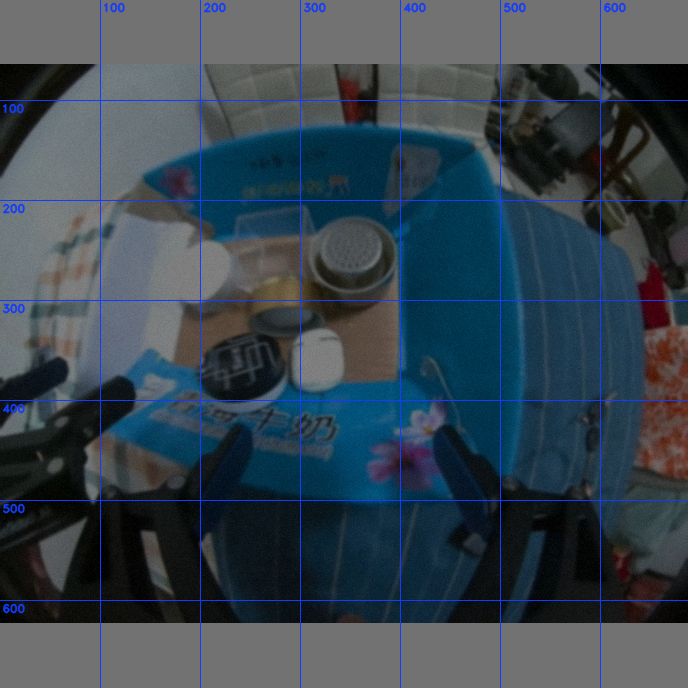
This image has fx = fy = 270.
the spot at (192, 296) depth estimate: 8 in.
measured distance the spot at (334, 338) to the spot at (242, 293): 4 in.
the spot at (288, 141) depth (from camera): 6 in.
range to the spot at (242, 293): 10 in.
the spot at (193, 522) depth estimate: 2 in.
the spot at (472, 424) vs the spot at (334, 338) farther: The spot at (334, 338).
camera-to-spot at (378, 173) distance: 7 in.
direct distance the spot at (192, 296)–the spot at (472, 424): 10 in.
